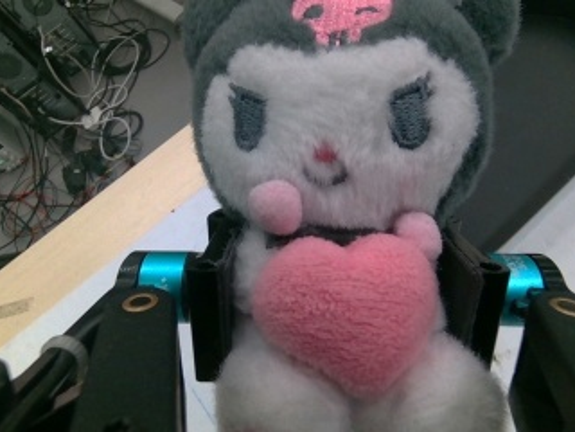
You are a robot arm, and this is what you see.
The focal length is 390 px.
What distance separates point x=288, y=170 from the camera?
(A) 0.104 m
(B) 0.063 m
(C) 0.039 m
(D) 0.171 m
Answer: B
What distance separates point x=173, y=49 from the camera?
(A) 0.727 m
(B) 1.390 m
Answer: B
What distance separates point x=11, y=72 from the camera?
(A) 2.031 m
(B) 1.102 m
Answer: B
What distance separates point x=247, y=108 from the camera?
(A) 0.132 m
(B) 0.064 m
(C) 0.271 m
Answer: B
